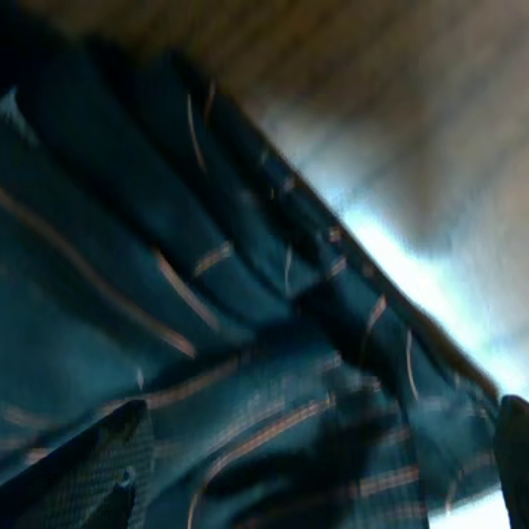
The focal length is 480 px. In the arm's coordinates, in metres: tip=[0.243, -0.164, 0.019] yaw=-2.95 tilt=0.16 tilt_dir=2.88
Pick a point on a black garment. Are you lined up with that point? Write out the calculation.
Black garment: pixel (150, 360)
Spot straight below the gripper: (303, 341)
Error right in the picture: about -0.039 m
Error up in the picture: about -0.004 m
Picture right, in the arm's axes = (cos(yaw), sin(yaw)) = (cos(-2.95), sin(-2.95)) = (-0.982, -0.190)
Picture up, in the arm's axes = (-sin(yaw), cos(yaw)) = (0.190, -0.982)
Move = error right * picture right + error up * picture up = -0.039 * (-0.982, -0.190) + (-0.004) * (0.190, -0.982) = (0.038, 0.011) m
New position = tip + move = (0.243, -0.164) + (0.038, 0.011) = (0.281, -0.153) m
Distance to move = sqrt(0.038^2 + 0.011^2) = 0.040 m
Lined up (within 0.02 m)? 0.040 >= 0.02, so no
